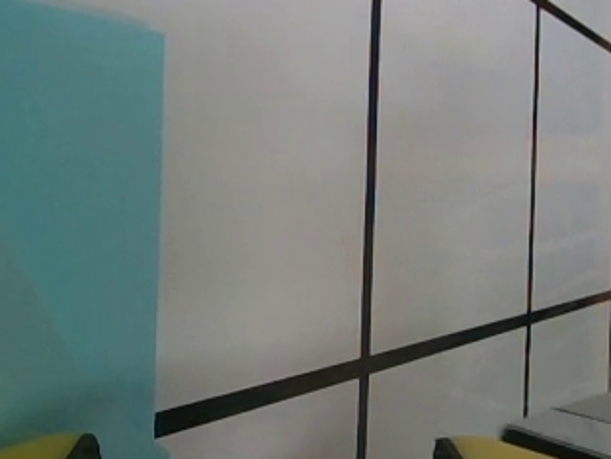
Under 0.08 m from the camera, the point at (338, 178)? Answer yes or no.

No.

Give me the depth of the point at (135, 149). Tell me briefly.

Somewhere near 0.109 m.

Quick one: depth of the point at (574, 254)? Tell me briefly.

Maybe 0.286 m.

